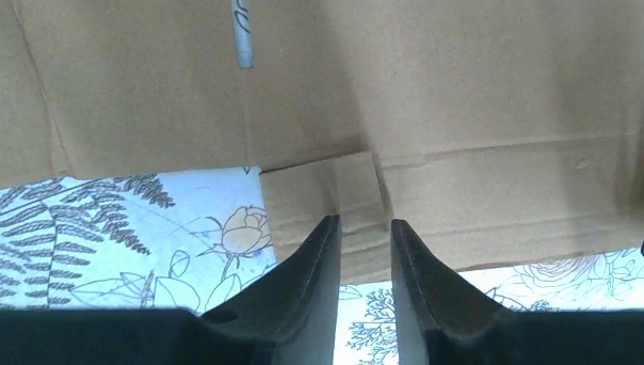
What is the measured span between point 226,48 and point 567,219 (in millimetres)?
134

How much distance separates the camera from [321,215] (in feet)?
0.505

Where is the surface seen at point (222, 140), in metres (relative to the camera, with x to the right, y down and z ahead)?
(-0.030, -0.013, 0.144)

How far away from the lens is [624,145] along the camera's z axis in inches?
6.03

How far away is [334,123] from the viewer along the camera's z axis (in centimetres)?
14.4

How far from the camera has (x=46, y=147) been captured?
141 millimetres

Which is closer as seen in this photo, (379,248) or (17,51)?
(17,51)

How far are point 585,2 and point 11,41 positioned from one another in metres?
0.166

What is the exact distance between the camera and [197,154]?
0.476 feet

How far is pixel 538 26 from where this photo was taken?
0.136 metres

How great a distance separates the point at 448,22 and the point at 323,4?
0.038m

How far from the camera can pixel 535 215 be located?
162mm

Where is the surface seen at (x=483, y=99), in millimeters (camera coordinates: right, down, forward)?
(53, -27, 144)

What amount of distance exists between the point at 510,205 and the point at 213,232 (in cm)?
10.3

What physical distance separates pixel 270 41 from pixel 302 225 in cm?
6.0

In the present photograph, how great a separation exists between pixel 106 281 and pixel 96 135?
0.050 meters

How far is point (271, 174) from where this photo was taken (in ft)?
0.485

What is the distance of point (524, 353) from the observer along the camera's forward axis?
37 mm

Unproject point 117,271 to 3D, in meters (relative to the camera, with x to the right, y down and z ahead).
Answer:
(-0.066, 0.029, 0.159)

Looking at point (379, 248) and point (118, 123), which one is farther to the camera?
point (379, 248)
